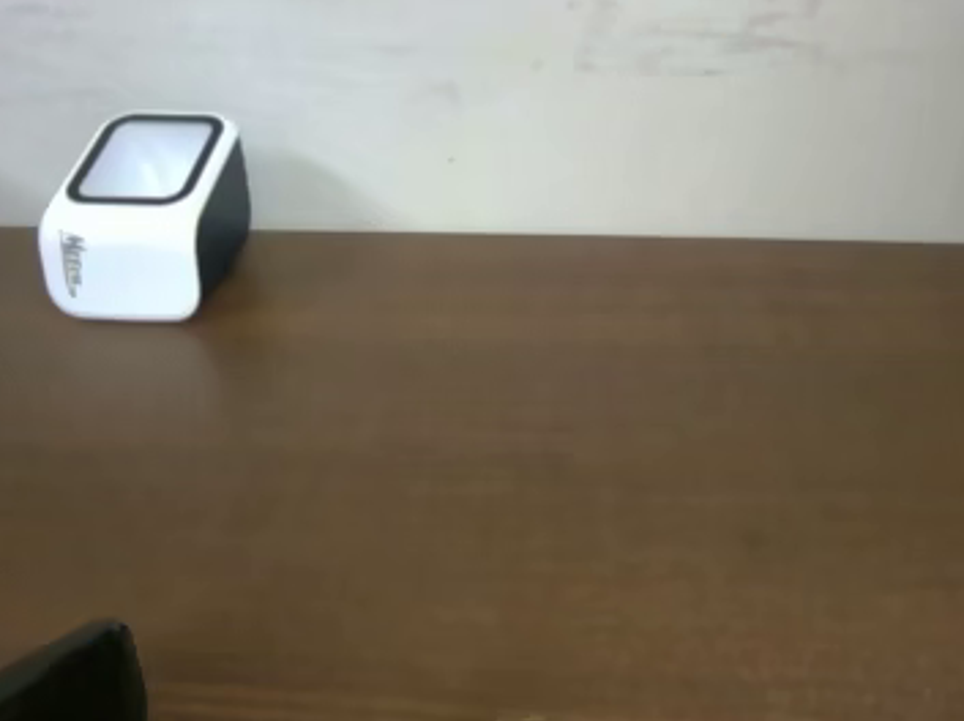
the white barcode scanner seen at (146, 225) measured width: 119 millimetres.
